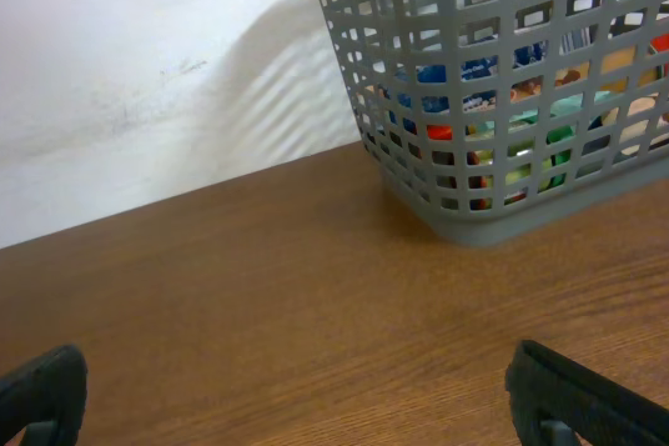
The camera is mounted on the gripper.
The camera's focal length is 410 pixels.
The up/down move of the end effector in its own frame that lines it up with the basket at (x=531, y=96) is 2.8 cm up.
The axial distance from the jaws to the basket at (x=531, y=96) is 21.6 cm.
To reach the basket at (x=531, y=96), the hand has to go right.
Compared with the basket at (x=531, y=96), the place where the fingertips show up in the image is lower.
